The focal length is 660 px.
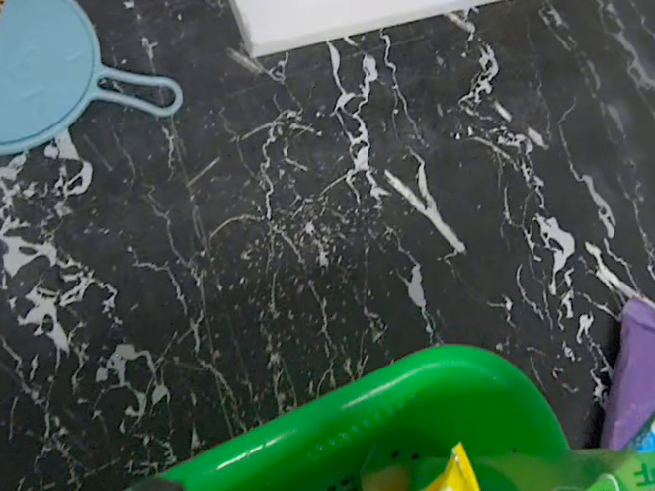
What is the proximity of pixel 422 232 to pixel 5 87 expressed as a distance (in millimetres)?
285

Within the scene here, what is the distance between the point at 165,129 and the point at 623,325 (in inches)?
14.13

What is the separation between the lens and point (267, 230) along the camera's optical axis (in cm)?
46.0

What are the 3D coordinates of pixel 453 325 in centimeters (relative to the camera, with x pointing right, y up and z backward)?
(9.1, -5.0, -47.1)

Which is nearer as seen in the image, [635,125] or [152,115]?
[152,115]

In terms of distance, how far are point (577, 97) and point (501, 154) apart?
3.85 inches

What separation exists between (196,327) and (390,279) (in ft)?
0.426

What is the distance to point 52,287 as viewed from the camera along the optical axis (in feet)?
1.400

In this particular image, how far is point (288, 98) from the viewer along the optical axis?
1.592ft

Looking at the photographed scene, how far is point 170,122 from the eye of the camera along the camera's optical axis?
1.520ft

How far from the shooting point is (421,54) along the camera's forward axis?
0.517 m

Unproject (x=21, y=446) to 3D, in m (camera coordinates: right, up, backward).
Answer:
(-0.160, -0.097, -0.407)

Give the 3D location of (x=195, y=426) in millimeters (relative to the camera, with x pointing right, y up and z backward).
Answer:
(-73, -95, -425)

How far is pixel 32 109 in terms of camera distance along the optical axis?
1.445ft

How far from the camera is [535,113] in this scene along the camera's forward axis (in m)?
0.527

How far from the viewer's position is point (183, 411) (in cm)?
42.6

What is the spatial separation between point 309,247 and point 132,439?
0.146 m

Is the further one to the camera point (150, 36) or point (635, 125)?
point (635, 125)

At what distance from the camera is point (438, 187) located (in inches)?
19.42

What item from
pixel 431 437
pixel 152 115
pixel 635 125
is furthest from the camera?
pixel 635 125

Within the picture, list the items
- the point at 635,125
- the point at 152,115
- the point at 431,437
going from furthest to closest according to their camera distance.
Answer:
the point at 635,125
the point at 152,115
the point at 431,437

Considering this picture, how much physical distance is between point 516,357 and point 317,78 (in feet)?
0.788
